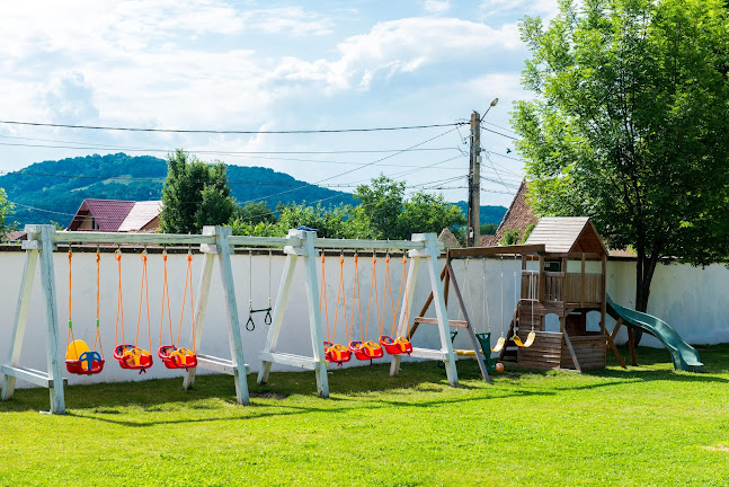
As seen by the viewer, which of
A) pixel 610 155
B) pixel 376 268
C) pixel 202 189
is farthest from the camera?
pixel 202 189

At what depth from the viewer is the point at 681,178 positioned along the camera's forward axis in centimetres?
1802

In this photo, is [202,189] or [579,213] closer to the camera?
[579,213]

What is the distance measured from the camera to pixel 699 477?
281 inches

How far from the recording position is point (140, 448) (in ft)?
25.1

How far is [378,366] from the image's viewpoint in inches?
580

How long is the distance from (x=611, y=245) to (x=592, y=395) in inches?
331

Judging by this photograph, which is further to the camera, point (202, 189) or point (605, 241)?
point (202, 189)

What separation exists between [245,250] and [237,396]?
3726 millimetres

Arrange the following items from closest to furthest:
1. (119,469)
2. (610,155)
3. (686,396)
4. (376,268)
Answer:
(119,469), (686,396), (376,268), (610,155)

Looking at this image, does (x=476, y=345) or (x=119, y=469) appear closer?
(x=119, y=469)

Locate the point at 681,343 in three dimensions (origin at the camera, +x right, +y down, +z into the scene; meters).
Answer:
(6.16, 1.94, 15.43)

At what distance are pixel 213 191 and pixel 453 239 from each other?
807 inches

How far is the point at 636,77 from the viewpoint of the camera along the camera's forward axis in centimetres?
1805

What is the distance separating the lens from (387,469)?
7.12 metres

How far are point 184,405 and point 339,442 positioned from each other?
3024mm

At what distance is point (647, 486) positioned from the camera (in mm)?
6816

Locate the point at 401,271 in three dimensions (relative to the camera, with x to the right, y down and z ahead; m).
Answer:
(0.74, 0.55, 15.81)

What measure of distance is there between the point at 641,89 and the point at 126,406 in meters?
13.6

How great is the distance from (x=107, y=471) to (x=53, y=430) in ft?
6.84

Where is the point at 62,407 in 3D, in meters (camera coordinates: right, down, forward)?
(-3.62, 1.97, 9.52)

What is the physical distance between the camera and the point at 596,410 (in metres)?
10.3

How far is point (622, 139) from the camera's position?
59.9ft
